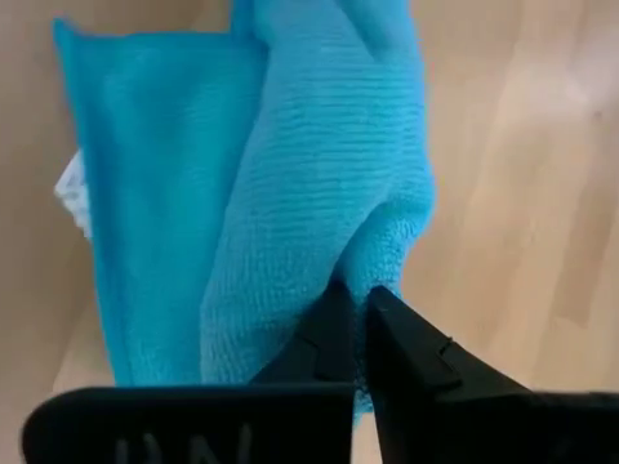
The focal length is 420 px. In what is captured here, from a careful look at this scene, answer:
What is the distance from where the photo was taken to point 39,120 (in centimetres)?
11.1

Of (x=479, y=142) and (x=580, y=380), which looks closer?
(x=479, y=142)

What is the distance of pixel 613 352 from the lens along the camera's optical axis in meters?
0.289

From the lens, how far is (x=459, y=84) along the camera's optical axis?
0.624ft

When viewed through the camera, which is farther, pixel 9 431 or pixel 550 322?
pixel 550 322

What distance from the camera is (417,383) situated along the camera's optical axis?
62mm

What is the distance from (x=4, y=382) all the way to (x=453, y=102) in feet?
0.631

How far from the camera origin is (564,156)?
0.239 m

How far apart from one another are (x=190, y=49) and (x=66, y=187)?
0.054 metres

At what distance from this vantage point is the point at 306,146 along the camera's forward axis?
99mm

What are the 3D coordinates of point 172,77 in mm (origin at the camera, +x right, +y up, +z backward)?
(-41, 46, -125)

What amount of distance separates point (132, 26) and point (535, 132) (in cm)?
20.2

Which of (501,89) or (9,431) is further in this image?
(501,89)

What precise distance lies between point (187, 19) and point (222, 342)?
0.097 meters

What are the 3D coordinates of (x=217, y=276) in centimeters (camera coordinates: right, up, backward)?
(-2.2, -1.0, -9.9)

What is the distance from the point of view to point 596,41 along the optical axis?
250 millimetres

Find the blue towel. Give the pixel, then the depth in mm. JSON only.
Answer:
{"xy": [363, 263], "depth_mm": 100}

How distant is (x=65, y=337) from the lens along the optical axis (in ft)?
0.383
